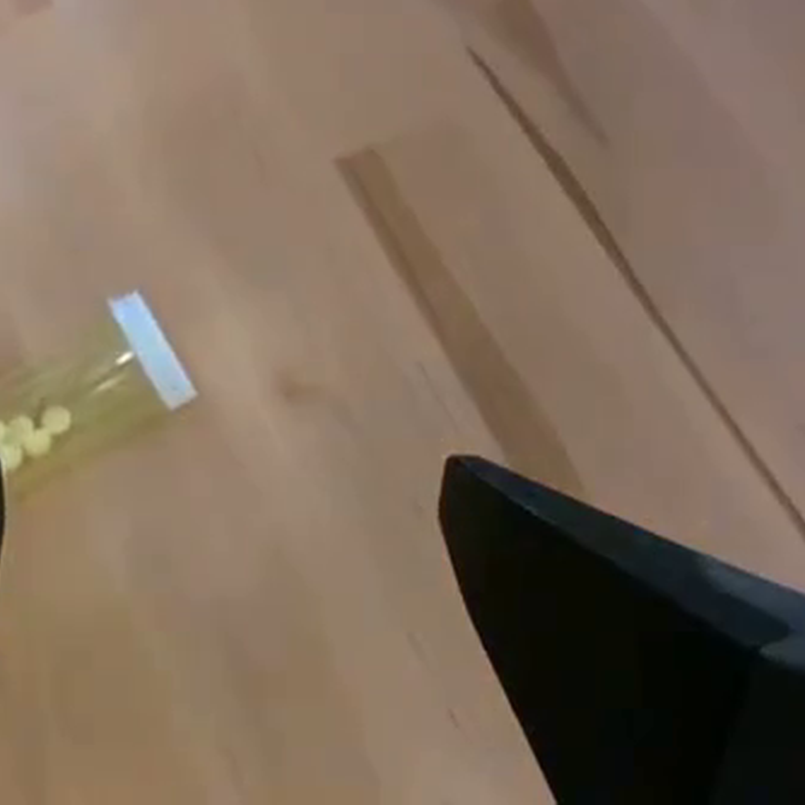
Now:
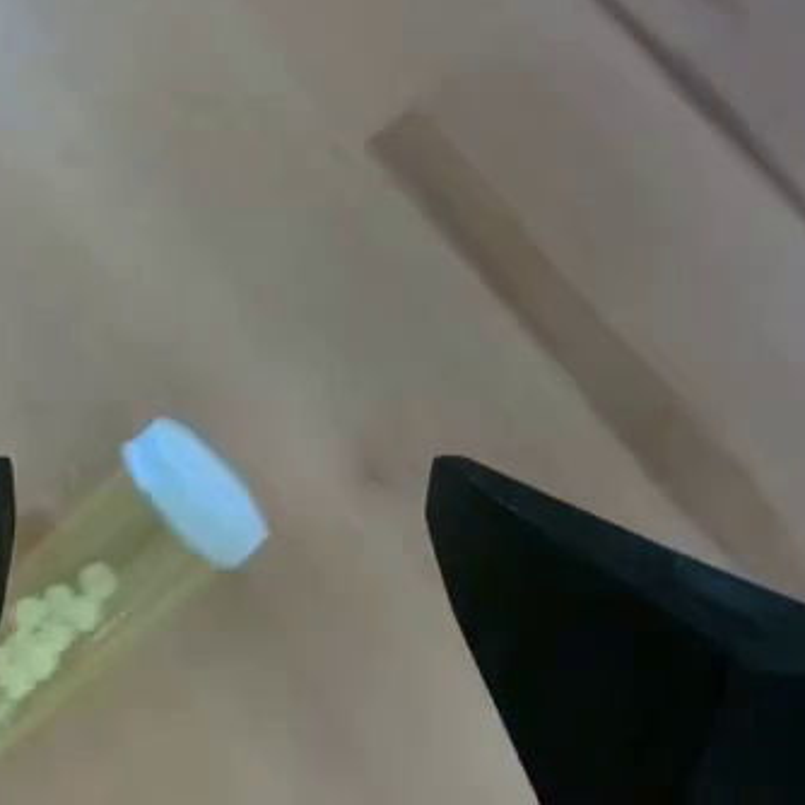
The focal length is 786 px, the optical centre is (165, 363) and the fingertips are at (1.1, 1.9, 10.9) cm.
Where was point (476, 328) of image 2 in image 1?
[384, 303]
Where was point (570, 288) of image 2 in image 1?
[456, 288]
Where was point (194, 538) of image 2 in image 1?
[148, 370]
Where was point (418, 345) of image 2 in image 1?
[339, 305]
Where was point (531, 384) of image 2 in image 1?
[416, 349]
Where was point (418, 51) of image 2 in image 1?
[382, 112]
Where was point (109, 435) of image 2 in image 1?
[94, 306]
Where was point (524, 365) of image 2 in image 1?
[413, 334]
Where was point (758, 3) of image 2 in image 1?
[613, 134]
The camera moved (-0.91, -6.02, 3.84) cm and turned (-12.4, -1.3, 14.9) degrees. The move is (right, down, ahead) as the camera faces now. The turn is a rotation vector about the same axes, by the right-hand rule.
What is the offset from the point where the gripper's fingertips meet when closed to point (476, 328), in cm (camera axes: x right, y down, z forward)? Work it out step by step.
Match in image 1: (384, 303)
Lens distortion: small
Without the rotation = (384, 303) rotated by (12.4, 1.3, -14.9) degrees = (368, 66)
Shift in y = 66 - 328 = -262 px
Pixels from centre = 66 - 363 = -297 px
Depth = (focal length · move down - pixels from centre · move ahead) / shift = (786 · (-6.02) - (-297) · 3.84) / (-262) = (-4731.72 - (-1140.48)) / (-262) = -3591.24 / (-262) = 13.7 cm
Right of the camera = (x - centre x) · depth / focal length = (476 - 165) · 13.7 / 786 = 5.4 cm
Down from the camera = (y - centre y) · depth / focal length = (328 - 363) · 13.7 / 786 = -0.6 cm
From the fingertips = (right, down, depth) - fingertips = (5.4, -0.6, 13.7) - (1.1, 1.9, 10.9) = (4.3, -2.5, 2.8) cm
Is that point where the fingertips would close? no
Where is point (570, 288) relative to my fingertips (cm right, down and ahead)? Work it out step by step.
Match in image 1: (456, 288)
Lens distortion: small
Without the rotation = (456, 288) rotated by (12.4, 1.3, -14.9) degrees = (439, 29)
Shift in y = 29 - 288 = -259 px
Pixels from centre = 29 - 363 = -334 px
Depth = (focal length · move down - pixels from centre · move ahead) / shift = (786 · (-6.02) - (-334) · 3.84) / (-259) = (-4731.72 - (-1282.56)) / (-259) = -3449.16 / (-259) = 13.3 cm
Right of the camera = (x - centre x) · depth / focal length = (570 - 165) · 13.3 / 786 = 6.9 cm
Down from the camera = (y - centre y) · depth / focal length = (288 - 363) · 13.3 / 786 = -1.3 cm
From the fingertips = (right, down, depth) - fingertips = (6.9, -1.3, 13.3) - (1.1, 1.9, 10.9) = (5.8, -3.2, 2.4) cm
Is that point where the fingertips would close? no
